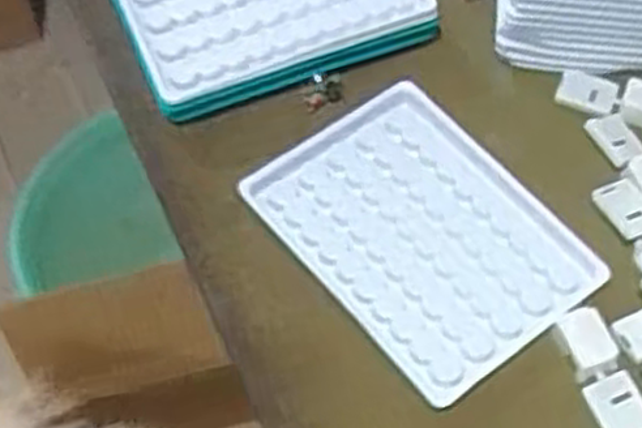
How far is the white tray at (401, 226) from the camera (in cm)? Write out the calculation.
Opposite edges: (326, 126), (527, 345)
Actual span ≈ 12.3 cm
Span in pixels = sqrt((527 - 326)^2 + (345 - 126)^2) = 297 px
Focal length ≈ 970 px
Distance = focal length * actual span / span in pixels = 970 * 12.3 / 297 = 40.2 cm
